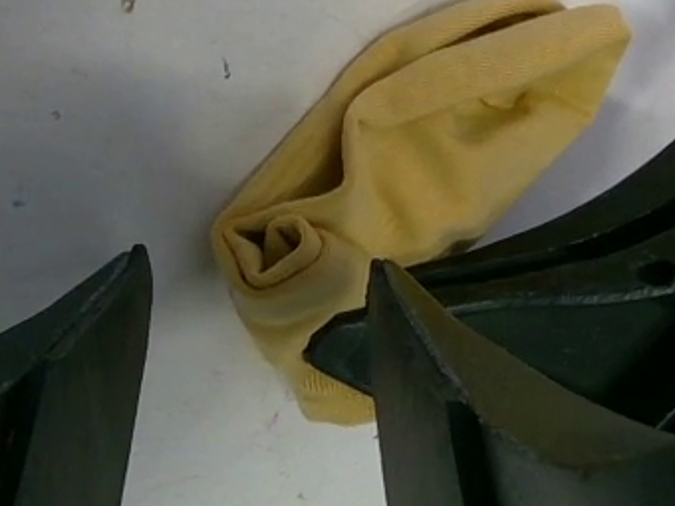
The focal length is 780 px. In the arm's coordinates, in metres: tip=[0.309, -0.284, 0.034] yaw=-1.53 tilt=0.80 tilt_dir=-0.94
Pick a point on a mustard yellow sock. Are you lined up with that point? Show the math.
Mustard yellow sock: at (461, 104)
Going straight down, the gripper lands at: (192, 225)
Error right in the picture: about 0.062 m
Error up in the picture: about 0.017 m
Picture right, in the arm's axes = (cos(yaw), sin(yaw)) = (cos(-1.53), sin(-1.53)) = (0.041, -0.999)
Picture up, in the arm's axes = (-sin(yaw), cos(yaw)) = (0.999, 0.041)
Move = error right * picture right + error up * picture up = 0.062 * (0.041, -0.999) + 0.017 * (0.999, 0.041) = (0.020, -0.061) m
Target = tip + move = (0.309, -0.284) + (0.020, -0.061) = (0.329, -0.345) m
Distance to move = sqrt(0.020^2 + (-0.061)^2) = 0.064 m
Lined up (within 0.02 m)? 0.064 >= 0.02, so no
